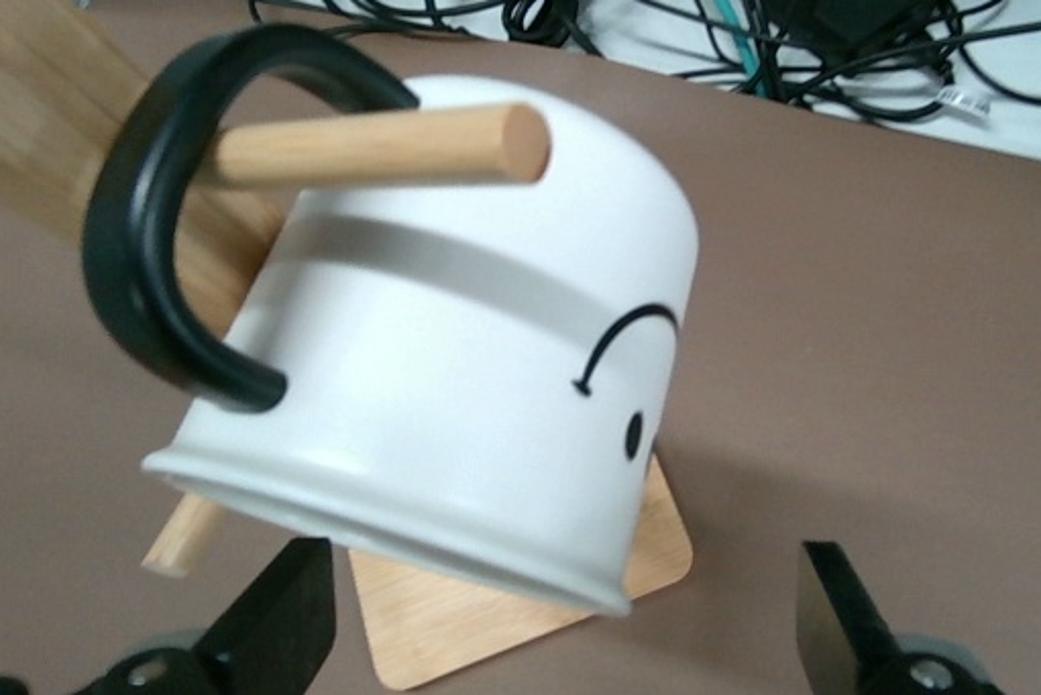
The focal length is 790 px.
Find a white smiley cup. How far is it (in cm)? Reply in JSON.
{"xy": [471, 339], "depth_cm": 12.6}
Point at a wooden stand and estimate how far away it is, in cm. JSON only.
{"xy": [49, 92], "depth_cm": 11.2}
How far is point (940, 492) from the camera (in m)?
0.39
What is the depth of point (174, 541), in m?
0.17
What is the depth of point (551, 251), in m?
0.13
